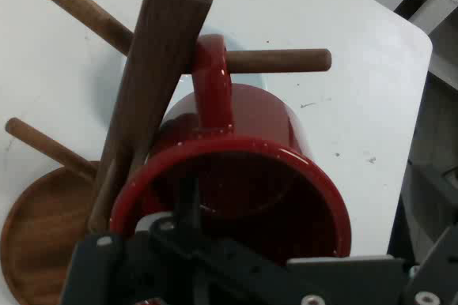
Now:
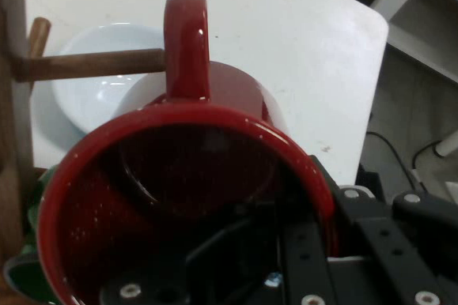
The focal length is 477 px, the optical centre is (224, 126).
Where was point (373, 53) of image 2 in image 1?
[418, 69]
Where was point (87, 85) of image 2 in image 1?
hidden
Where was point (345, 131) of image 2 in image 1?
[390, 144]
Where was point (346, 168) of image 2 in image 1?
[392, 181]
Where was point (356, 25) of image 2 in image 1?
[401, 41]
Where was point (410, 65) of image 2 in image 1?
[435, 89]
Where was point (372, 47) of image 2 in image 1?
[417, 64]
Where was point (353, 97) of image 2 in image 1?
[398, 111]
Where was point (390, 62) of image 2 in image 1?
hidden
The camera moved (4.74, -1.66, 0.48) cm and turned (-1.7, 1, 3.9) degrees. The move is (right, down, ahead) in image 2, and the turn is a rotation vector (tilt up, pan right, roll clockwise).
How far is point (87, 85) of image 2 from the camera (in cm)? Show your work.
In image 1: hidden, so can't triangulate
Estimated depth: about 50.5 cm
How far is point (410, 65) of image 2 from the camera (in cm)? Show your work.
In image 1: (435, 89)
Lens distortion: small
Without the rotation = (435, 89) rotated by (1.7, -1, -3.9) degrees = (422, 61)
Parallax in x = 422 - 410 = 12 px
Pixels from centre = 422 - 224 = 198 px
Depth = (focal length * move right - pixels from centre * move ahead) / parallax = (477 * 4.74 - 198 * 0.48) / 12 = (2260.98 - 95.04) / 12 = 2165.94 / 12 = 180.5 cm
